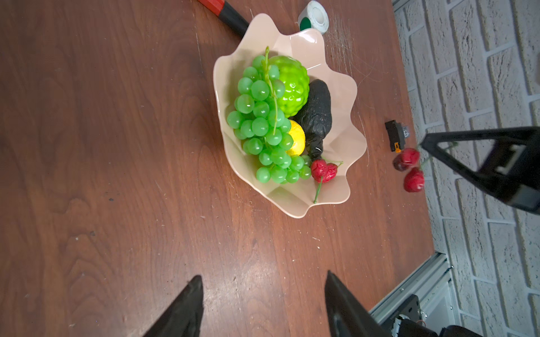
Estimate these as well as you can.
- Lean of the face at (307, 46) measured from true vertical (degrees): 62 deg
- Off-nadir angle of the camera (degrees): 32 deg
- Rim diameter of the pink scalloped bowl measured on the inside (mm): 241 mm
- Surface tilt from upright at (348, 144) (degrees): 46 deg
